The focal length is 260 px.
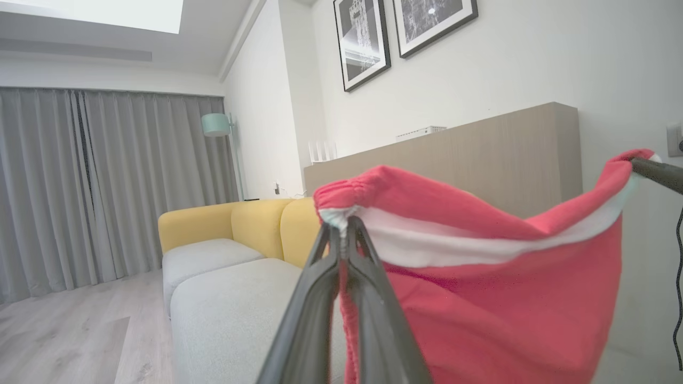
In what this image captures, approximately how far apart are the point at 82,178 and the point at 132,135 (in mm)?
653

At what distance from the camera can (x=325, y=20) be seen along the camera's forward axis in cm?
186.4

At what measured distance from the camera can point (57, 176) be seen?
2424 mm

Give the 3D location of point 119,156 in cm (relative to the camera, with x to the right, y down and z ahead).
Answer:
(-239.2, -51.8, 272.1)

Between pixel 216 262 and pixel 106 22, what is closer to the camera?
pixel 216 262

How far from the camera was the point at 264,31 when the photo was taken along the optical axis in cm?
206.7

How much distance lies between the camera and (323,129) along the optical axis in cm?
200.9

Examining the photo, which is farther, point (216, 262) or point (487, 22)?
point (216, 262)

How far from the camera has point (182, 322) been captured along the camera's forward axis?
2.867 feet

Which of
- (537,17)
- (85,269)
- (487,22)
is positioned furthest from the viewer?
(85,269)

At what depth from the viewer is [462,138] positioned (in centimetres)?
92.4

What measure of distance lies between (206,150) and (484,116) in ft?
10.30

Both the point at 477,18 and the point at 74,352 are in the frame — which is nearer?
the point at 477,18

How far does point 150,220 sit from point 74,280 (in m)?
0.88

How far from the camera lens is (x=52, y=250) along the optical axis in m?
2.39

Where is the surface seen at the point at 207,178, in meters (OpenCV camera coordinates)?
(-1.671, -0.319, 3.221)

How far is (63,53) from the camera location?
2.31 m

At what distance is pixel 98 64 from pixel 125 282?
225.6 cm

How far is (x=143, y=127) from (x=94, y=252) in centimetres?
142.3

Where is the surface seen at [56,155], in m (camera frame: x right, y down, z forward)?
(-2.804, -0.485, 2.418)

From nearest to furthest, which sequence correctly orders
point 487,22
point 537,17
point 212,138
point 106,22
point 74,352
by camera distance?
point 537,17
point 487,22
point 74,352
point 106,22
point 212,138

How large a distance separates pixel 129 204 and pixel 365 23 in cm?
294.1

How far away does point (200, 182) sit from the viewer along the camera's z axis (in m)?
3.18
